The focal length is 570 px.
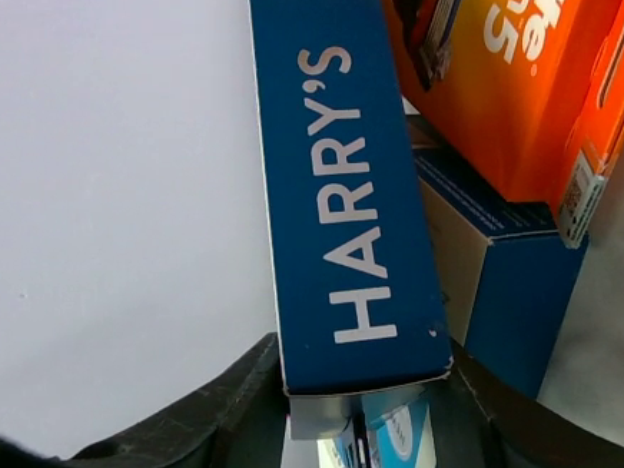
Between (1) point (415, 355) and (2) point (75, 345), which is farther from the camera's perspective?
(2) point (75, 345)

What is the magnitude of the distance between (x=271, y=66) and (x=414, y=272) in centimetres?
6.2

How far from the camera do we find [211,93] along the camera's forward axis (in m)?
0.516

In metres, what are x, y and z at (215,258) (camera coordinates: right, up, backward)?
(-0.085, -0.022, -0.510)

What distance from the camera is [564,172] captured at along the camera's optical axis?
0.137m

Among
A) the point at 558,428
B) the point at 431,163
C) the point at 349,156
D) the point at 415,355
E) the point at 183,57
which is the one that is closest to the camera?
the point at 558,428

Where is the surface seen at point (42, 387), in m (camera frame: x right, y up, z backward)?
(-0.218, -0.125, -0.468)

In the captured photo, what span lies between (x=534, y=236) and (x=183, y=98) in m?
0.417

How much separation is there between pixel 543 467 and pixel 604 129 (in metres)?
0.100

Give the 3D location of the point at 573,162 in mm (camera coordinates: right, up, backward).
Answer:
(63, 17, -133)

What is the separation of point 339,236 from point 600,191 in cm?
5.9

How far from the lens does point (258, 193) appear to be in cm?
52.3

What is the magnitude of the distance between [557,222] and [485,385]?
5.8 centimetres

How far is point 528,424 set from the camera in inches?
3.21

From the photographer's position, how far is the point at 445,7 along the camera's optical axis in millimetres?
176

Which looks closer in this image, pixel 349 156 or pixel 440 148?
pixel 349 156

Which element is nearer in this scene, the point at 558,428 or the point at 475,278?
the point at 558,428

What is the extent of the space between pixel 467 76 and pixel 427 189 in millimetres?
35

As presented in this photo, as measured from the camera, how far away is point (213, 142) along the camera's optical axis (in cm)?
51.4

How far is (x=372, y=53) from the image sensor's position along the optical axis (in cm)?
14.3

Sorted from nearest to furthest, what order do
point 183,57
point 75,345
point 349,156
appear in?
point 349,156
point 75,345
point 183,57

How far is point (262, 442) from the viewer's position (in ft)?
0.255

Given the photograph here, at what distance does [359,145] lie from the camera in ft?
0.430
